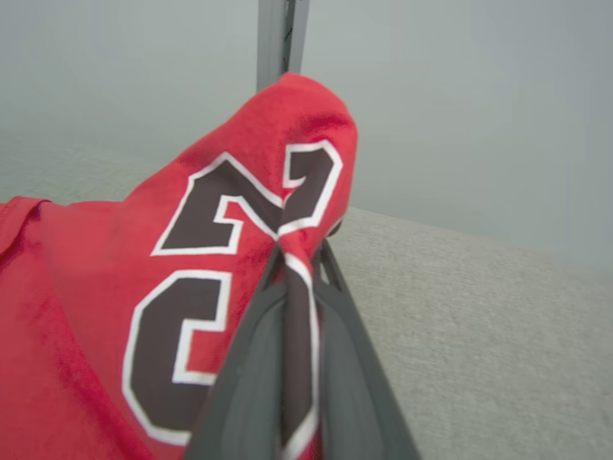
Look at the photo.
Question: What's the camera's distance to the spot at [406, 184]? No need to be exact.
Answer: Around 524 millimetres.

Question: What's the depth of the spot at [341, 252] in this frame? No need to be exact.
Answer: Around 220 millimetres.

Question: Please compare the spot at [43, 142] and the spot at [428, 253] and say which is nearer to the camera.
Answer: The spot at [428, 253].

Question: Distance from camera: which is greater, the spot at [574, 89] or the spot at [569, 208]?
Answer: The spot at [569, 208].

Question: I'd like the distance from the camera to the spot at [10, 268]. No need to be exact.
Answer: Around 143 millimetres.

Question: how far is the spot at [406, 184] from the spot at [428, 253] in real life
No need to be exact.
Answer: Around 309 millimetres.

